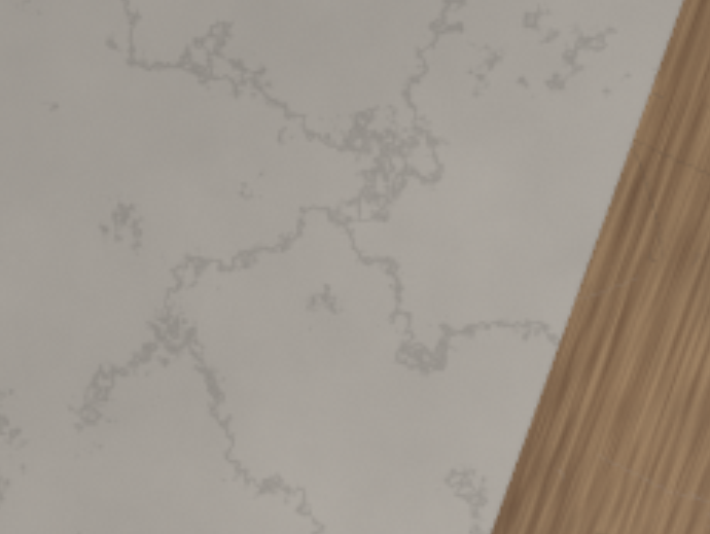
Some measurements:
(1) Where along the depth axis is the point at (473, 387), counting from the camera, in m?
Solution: 0.238
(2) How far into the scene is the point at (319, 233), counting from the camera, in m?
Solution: 0.251
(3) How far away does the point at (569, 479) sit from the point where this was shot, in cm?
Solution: 23.0
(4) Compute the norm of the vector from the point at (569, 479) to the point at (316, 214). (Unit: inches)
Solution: 3.7
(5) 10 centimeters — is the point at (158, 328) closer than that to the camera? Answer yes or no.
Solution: No.
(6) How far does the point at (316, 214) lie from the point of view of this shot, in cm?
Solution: 25.2
